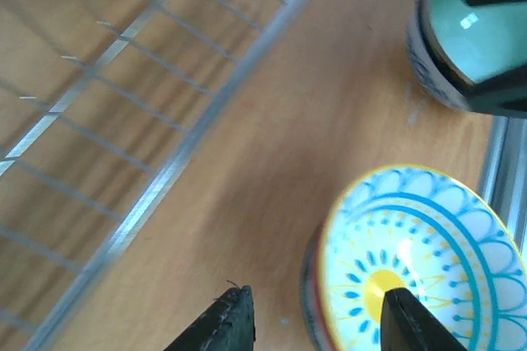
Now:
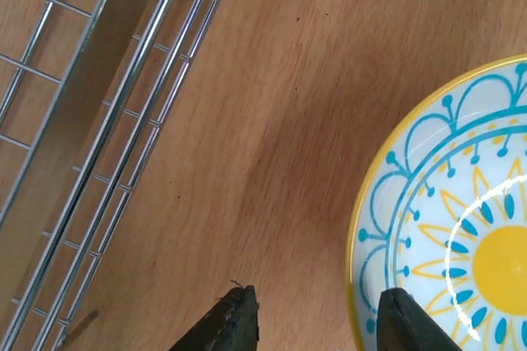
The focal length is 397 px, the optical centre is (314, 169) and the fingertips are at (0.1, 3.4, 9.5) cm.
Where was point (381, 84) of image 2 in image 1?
[309, 176]
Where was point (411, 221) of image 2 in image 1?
[333, 253]
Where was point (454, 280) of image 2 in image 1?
[351, 300]
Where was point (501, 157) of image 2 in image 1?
[383, 225]
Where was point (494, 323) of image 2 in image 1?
[372, 331]
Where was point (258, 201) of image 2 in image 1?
[211, 249]
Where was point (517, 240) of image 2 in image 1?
[387, 279]
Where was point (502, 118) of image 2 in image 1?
[392, 198]
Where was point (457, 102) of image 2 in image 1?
[377, 180]
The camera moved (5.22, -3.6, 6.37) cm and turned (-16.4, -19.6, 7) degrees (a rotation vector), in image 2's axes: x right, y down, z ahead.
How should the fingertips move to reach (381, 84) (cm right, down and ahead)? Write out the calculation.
Match in image 1: (309, 176)
Lens distortion: small
Corrected for the turn = (309, 176) rotated by (16.4, 19.6, -7) degrees = (446, 47)
Shift in x = 446 - 381 = 65 px
Pixels from centre = 446 - 314 = 132 px
Depth = (focal length * move right - pixels from centre * move ahead) / shift = (397 * 5.22 - 132 * 6.37) / 65 = (2072.34 - 840.84) / 65 = 1231.5 / 65 = 18.9 cm
Right of the camera = (x - centre x) * depth / focal length = (381 - 314) * 18.9 / 397 = 3.2 cm
Down from the camera = (y - centre y) * depth / focal length = (84 - 169) * 18.9 / 397 = -4.0 cm
Offset = (right, down, depth) - fingertips = (3.2, -4.0, 18.9) - (0.1, 3.4, 9.5) = (3.1, -7.4, 9.4) cm
Would closing now pinch that exact spot? no
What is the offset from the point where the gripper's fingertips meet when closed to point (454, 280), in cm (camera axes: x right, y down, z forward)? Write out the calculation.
Match in image 1: (351, 300)
Lens distortion: small
Corrected for the turn = (351, 300) rotated by (16.4, 19.6, -7) degrees = (503, 174)
Shift in y = 174 - 280 = -106 px
Pixels from centre = 174 - 169 = 5 px
Depth = (focal length * move down - pixels from centre * move ahead) / shift = (397 * (-3.6) - 5 * 6.37) / (-106) = (-1429.2 - 31.85) / (-106) = -1461.05 / (-106) = 13.8 cm
Right of the camera = (x - centre x) * depth / focal length = (454 - 314) * 13.8 / 397 = 4.9 cm
Down from the camera = (y - centre y) * depth / focal length = (280 - 169) * 13.8 / 397 = 3.9 cm
Offset = (right, down, depth) - fingertips = (4.9, 3.9, 13.8) - (0.1, 3.4, 9.5) = (4.8, 0.5, 4.3) cm
Would closing now pinch that exact spot? no
